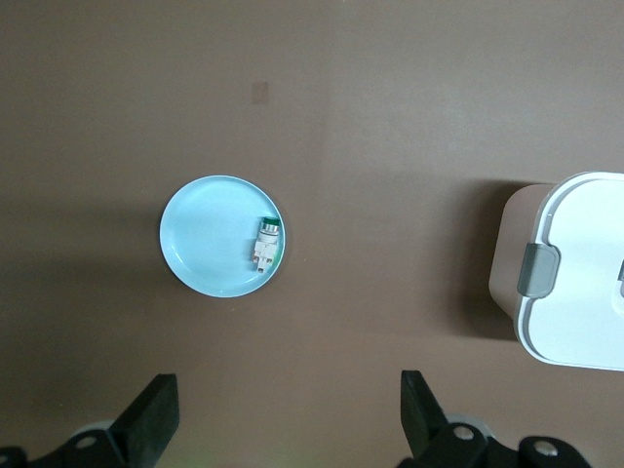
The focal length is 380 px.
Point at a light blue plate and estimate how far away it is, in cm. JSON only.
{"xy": [211, 219], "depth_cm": 56.8}
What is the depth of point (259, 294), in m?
0.596
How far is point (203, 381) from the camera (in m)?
0.624
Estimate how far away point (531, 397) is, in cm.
64.3
